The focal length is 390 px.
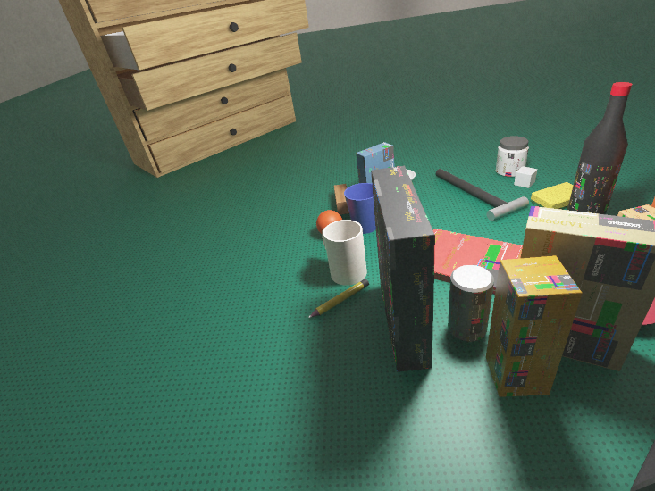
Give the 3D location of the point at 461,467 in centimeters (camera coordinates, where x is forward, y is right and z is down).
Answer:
(49.8, 17.5, 28.9)

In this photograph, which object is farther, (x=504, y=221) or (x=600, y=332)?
(x=504, y=221)

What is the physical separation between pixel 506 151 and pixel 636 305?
664mm

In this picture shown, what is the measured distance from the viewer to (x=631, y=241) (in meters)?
0.462

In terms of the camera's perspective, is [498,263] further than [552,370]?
Yes

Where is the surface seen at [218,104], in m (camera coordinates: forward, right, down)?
(1.529, -0.427, -0.558)

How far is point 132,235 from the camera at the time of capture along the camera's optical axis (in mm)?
1137

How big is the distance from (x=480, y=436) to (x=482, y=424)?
18 mm

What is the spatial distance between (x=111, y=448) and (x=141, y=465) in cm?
6.7

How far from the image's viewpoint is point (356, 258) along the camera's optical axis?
30.98 inches

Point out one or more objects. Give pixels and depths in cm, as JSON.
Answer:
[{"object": "marker", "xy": [340, 298], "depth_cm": 77.2}, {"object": "box", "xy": [405, 267], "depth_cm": 50.3}, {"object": "cup", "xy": [361, 207], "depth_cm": 91.6}]

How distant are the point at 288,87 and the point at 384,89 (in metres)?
0.599

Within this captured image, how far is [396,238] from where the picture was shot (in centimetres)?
47.8

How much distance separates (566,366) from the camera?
0.592 m

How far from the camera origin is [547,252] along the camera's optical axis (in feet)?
1.706

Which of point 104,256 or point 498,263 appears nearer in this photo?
point 498,263

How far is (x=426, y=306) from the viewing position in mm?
544

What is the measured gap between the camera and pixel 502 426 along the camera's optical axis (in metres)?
0.533
